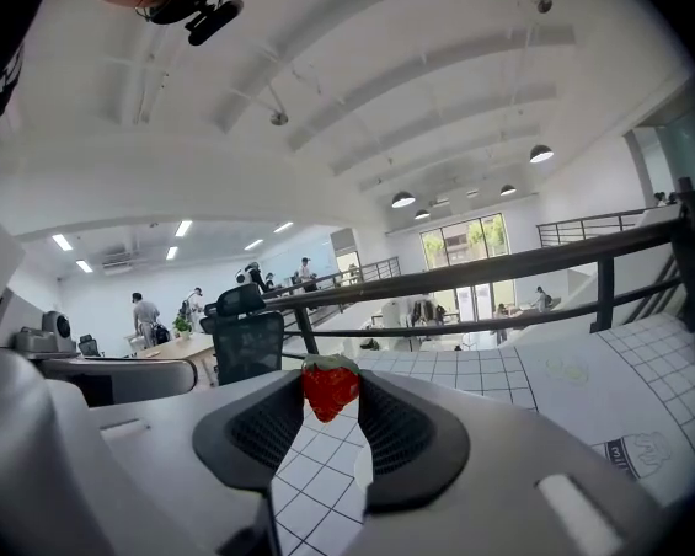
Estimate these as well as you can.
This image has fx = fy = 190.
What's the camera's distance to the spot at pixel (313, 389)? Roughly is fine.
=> Around 0.09m.
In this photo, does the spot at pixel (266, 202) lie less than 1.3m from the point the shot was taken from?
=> nope
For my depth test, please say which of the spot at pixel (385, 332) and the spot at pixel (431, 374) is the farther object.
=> The spot at pixel (385, 332), it's more distant.
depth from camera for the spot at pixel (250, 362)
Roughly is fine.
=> 0.93m from the camera.
